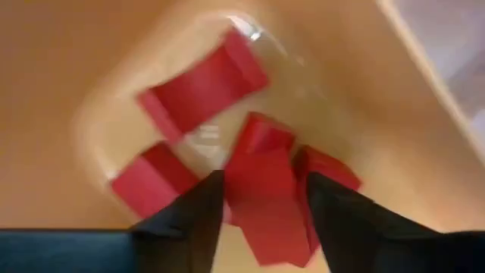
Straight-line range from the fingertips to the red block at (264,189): 0.6 cm.
